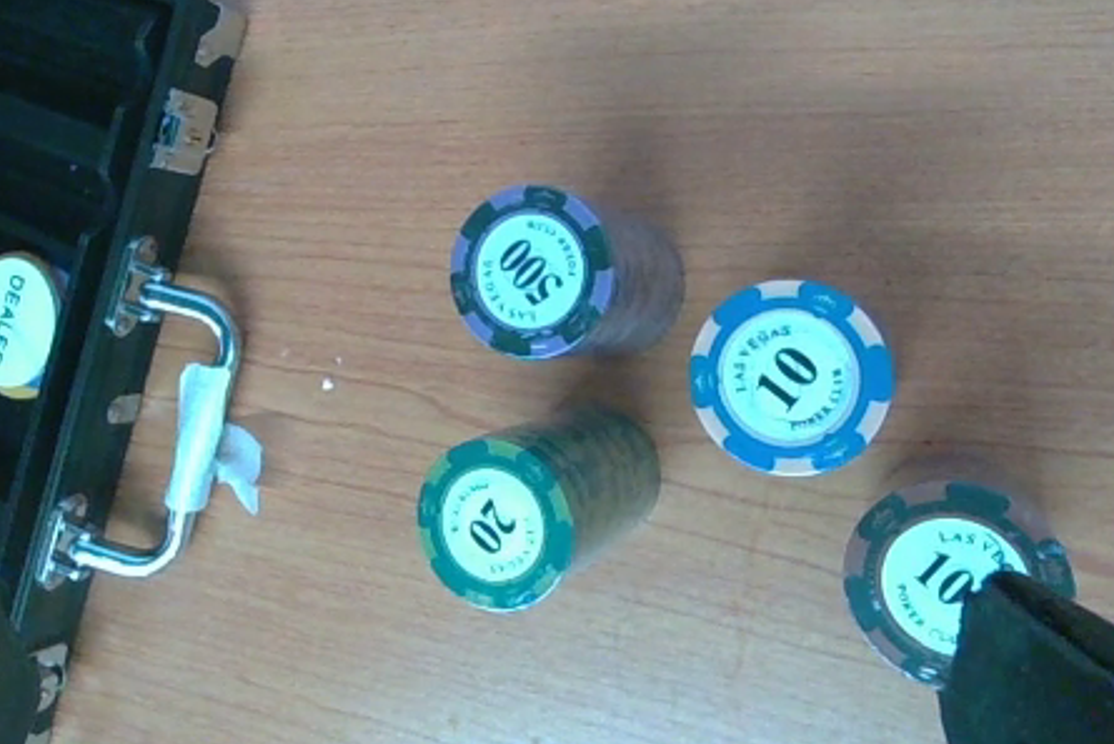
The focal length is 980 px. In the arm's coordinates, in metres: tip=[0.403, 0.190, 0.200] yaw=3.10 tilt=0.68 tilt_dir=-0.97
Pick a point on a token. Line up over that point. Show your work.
Token: pixel (789, 374)
Going straight down, the gripper lands at: (737, 479)
Offset right in the picture ≈ 0.011 m
Offset up in the picture ≈ 0.022 m
Picture right, in the arm's axes = (cos(yaw), sin(yaw)) = (cos(3.10), sin(3.10)) = (-0.999, 0.042)
Picture up, in the arm's axes = (-sin(yaw), cos(yaw)) = (-0.042, -0.999)
Move = offset right × picture right + offset up × picture up = 0.011 × (-0.999, 0.042) + 0.022 × (-0.042, -0.999) = (-0.012, -0.022) m
New position = tip + move = (0.403, 0.190) + (-0.012, -0.022) = (0.391, 0.168) m
Distance to move = √((-0.012)² + (-0.022)²) = 0.025 m
Lined up already (within 0.02 m)? 0.025 ≥ 0.02, so no
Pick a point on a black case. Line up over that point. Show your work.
Black case: pixel (66, 81)
Going straight down, the gripper lands at: (737, 479)
Offset right in the picture ≈ -0.259 m
Offset up in the picture ≈ 0.126 m
Picture right, in the arm's axes = (cos(yaw), sin(yaw)) = (cos(3.10), sin(3.10)) = (-0.999, 0.042)
Picture up, in the arm's axes = (-sin(yaw), cos(yaw)) = (-0.042, -0.999)
Move = offset right × picture right + offset up × picture up = -0.259 × (-0.999, 0.042) + 0.126 × (-0.042, -0.999) = (0.253, -0.137) m
New position = tip + move = (0.403, 0.190) + (0.253, -0.137) = (0.656, 0.053) m
Distance to move = √(0.253² + (-0.137)²) = 0.288 m
Lined up already (within 0.02 m)? 0.288 ≥ 0.02, so no
